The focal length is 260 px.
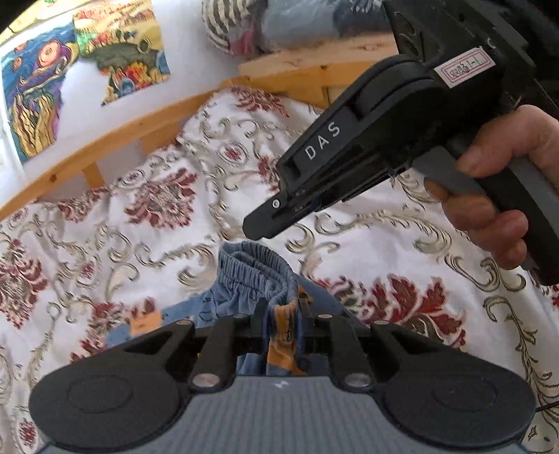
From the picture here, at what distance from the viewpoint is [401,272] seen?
25.1cm

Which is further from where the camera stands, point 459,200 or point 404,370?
point 459,200

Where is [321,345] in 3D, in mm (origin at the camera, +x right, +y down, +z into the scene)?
(15, 39, 93)

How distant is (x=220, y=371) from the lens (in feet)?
0.204

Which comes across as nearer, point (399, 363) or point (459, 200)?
point (399, 363)

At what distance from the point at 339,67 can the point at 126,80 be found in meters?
0.598

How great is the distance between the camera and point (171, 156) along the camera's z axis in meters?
0.583

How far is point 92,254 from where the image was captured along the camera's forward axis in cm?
39.9

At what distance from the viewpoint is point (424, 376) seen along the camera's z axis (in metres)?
0.055

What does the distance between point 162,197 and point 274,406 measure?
0.470 meters

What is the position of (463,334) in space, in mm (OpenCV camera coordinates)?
(160, 81, 178)

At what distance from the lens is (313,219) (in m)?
0.347

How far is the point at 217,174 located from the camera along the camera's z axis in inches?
18.49

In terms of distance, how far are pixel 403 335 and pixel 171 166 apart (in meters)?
0.595

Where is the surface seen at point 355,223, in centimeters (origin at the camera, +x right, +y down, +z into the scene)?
(8.8, -2.3, 30.5)

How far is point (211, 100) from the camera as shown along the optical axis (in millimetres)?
617

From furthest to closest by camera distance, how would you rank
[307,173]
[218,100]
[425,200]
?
[218,100] → [425,200] → [307,173]

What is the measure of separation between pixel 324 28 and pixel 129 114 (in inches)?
22.76

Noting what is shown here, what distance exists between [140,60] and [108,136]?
0.265m

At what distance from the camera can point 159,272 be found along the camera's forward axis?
1.120 feet

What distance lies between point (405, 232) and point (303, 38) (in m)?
0.512

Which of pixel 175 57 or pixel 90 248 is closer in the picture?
pixel 90 248

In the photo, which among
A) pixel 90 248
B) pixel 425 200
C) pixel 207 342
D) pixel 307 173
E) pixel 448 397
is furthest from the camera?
pixel 90 248
